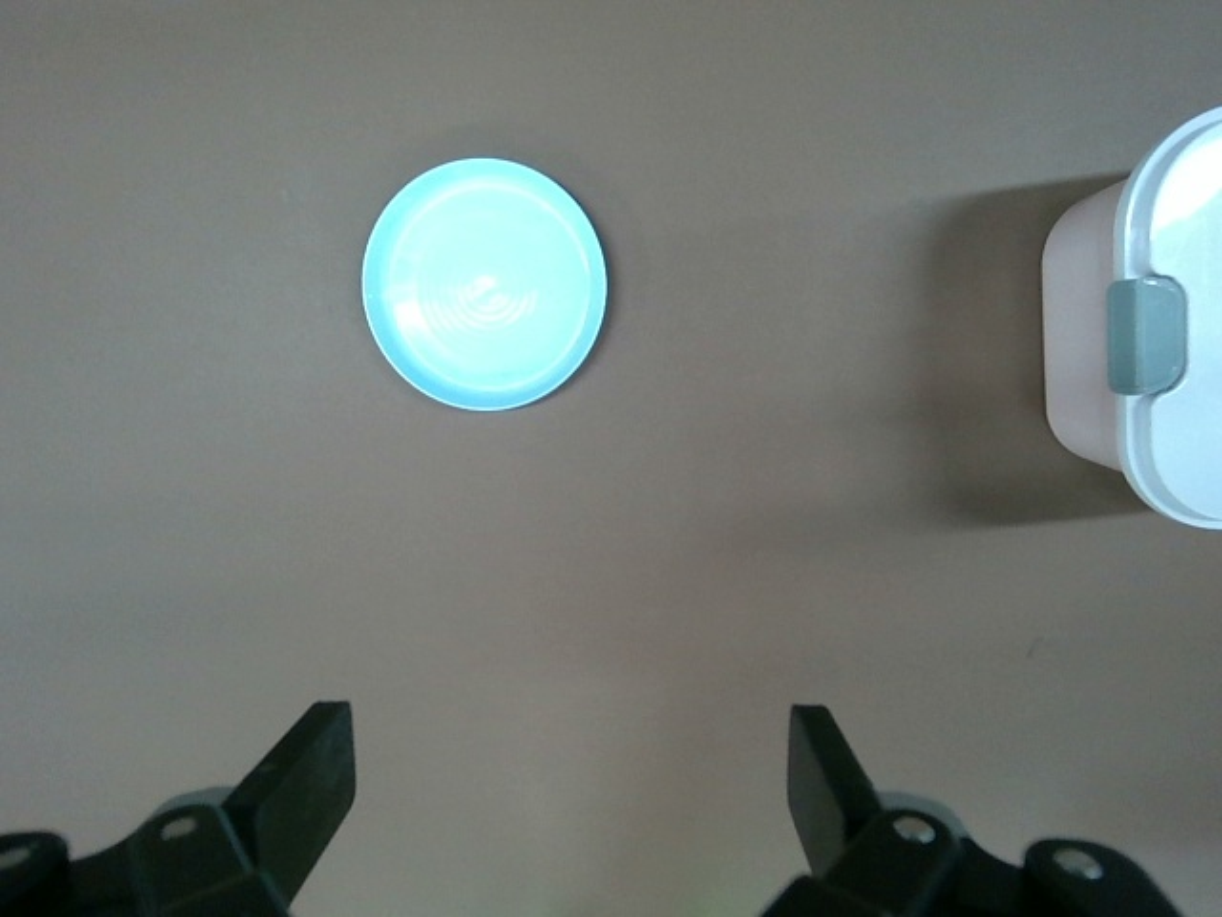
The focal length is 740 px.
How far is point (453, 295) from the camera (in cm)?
56.8
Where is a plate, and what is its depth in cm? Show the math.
Position in the image: (485, 268)
Edge pixels: (484, 159), (484, 409)
Span in pixels = 409 − 159 = 250 px
Physical span ≈ 18.5 cm
Depth = focal length × physical span ÷ span in pixels = 740 × 18.5 ÷ 250 = 54.8 cm
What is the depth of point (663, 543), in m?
0.599
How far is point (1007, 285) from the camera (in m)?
0.560
